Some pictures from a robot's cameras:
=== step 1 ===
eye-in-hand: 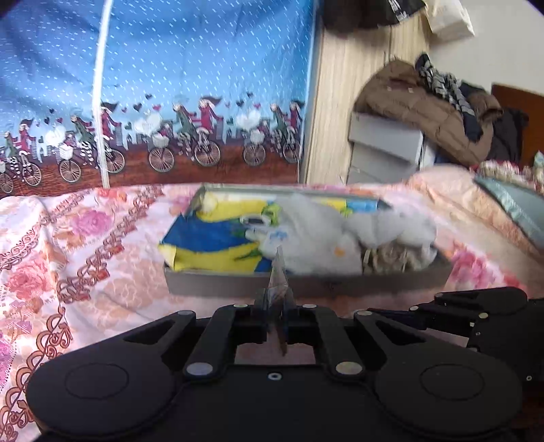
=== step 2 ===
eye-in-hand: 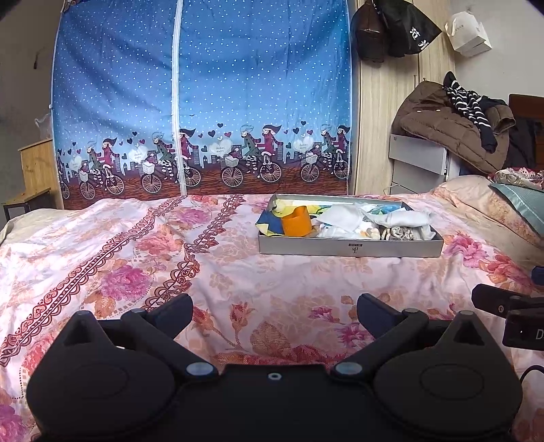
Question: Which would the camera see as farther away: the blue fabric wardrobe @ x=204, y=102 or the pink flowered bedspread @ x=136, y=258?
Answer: blue fabric wardrobe

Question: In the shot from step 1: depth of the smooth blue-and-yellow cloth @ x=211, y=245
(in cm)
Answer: 31.7

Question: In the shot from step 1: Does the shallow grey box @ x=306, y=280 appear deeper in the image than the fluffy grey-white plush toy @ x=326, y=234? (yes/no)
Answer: no

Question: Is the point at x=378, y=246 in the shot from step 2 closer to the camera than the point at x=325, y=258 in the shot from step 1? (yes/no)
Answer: no

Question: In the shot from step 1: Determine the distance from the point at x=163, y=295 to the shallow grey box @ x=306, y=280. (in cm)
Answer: 14.4

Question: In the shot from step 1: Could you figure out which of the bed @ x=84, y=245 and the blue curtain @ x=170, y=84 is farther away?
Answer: blue curtain

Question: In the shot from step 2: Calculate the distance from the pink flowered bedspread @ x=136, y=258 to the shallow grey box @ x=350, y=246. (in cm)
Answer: 35.8

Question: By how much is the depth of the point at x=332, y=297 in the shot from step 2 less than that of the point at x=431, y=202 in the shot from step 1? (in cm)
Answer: 27.2

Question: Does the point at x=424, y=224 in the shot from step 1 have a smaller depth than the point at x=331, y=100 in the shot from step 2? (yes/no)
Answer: yes

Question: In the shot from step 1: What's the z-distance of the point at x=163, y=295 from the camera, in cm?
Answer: 23.4

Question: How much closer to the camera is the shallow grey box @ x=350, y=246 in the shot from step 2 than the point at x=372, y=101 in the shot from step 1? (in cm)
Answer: 39.4

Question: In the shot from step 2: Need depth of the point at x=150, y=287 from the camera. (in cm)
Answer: 32.1

